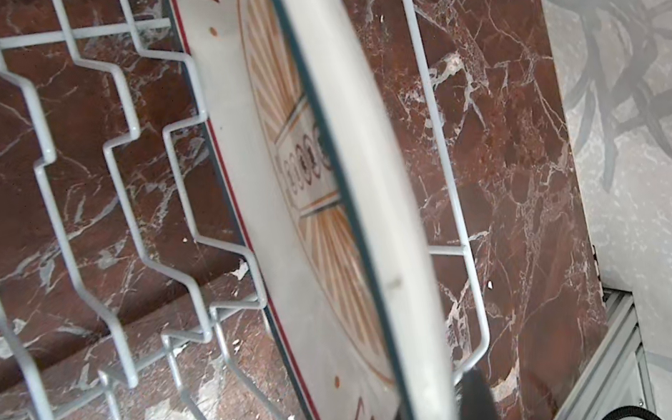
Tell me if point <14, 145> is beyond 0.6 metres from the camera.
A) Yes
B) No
B)
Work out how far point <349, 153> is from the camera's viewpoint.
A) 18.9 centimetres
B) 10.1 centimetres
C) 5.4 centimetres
C)
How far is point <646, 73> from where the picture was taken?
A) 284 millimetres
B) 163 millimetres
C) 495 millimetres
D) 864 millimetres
C)
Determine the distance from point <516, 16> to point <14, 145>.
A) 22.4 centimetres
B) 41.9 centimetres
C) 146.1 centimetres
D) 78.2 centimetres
B)
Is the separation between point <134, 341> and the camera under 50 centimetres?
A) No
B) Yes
B)
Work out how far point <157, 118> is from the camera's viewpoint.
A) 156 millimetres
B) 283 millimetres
B)
